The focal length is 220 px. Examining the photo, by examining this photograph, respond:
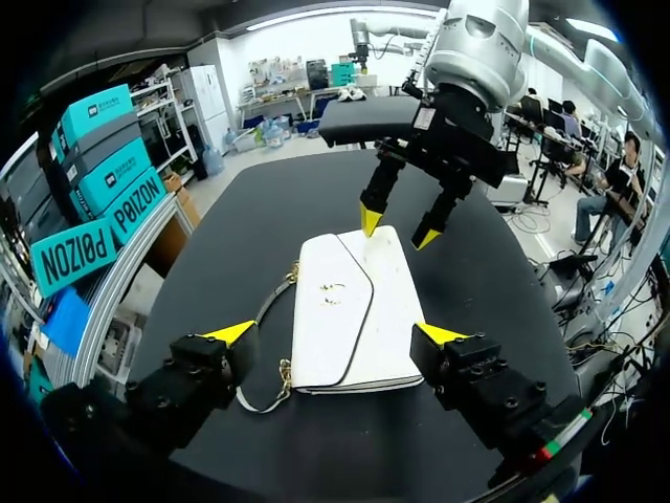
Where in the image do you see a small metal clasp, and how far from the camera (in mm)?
[334,293], 246 mm

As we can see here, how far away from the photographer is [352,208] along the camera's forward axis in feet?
1.483

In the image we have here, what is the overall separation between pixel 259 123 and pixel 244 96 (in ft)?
2.693

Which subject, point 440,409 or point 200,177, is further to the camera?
point 200,177

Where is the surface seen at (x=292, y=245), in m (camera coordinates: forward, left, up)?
(0.391, 0.074, 0.008)

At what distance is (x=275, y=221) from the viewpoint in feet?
1.482

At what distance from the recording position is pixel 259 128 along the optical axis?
11.184 ft

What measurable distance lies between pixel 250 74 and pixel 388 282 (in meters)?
5.169

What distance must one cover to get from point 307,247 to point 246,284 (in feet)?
0.404

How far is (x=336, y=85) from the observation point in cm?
341.4

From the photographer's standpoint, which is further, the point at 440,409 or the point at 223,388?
the point at 440,409

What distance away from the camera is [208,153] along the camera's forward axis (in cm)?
287.6

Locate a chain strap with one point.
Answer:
[286, 370]

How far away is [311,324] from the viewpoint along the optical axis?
22.5cm

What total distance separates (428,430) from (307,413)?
5.29 inches

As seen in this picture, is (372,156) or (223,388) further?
(372,156)

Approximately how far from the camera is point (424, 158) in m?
0.201

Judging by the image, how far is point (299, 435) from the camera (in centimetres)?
17.4

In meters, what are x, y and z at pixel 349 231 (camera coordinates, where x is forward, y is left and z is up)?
(0.401, -0.027, 0.034)
